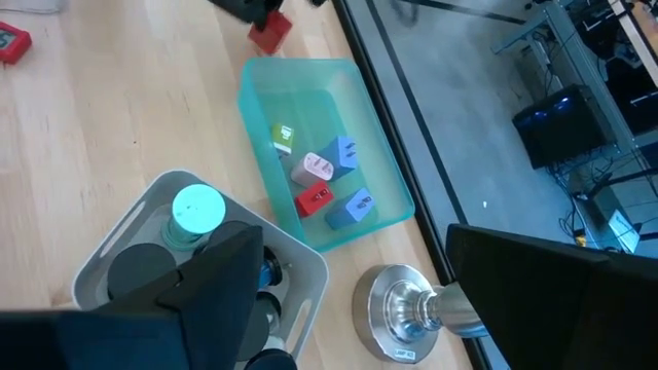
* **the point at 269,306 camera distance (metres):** 0.356
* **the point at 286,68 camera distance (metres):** 0.455
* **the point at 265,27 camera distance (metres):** 0.457
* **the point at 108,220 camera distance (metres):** 0.338
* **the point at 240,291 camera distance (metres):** 0.086
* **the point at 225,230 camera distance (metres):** 0.292
